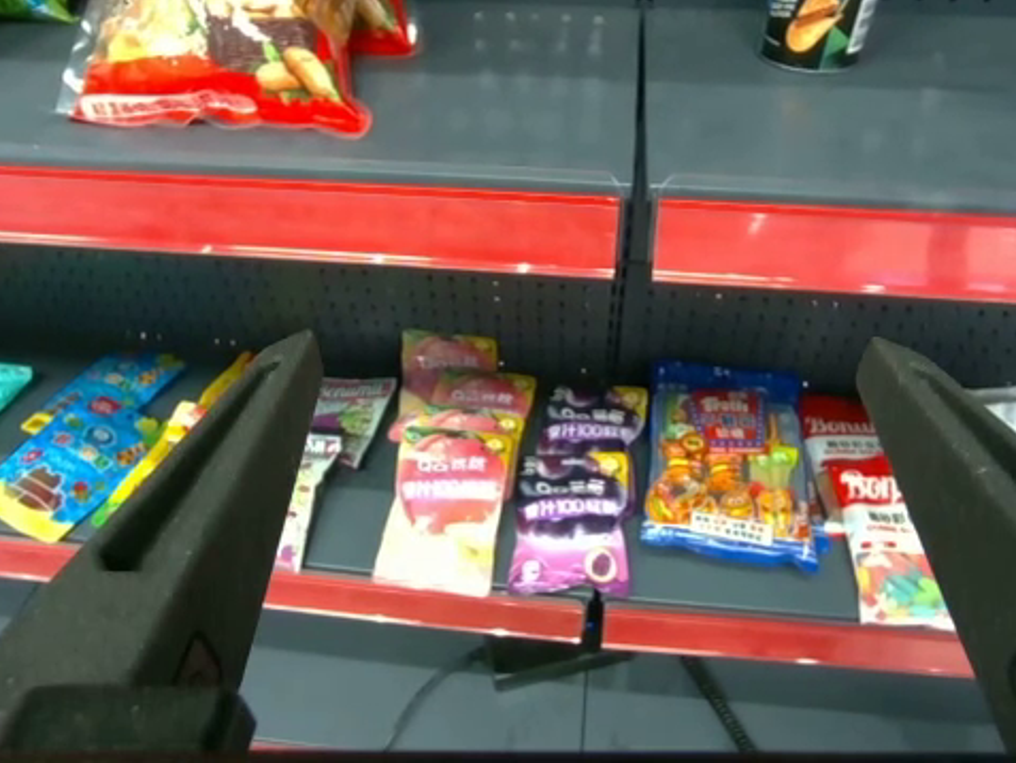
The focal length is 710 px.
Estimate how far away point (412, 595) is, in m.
0.640
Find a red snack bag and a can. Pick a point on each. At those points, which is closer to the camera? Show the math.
Red snack bag: pixel (233, 60), depth ≈ 39.2 cm
Can: pixel (825, 50), depth ≈ 44.3 cm
Depths: 39.2 < 44.3
Closer: red snack bag
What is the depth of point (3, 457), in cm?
80.9
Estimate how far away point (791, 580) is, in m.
0.634
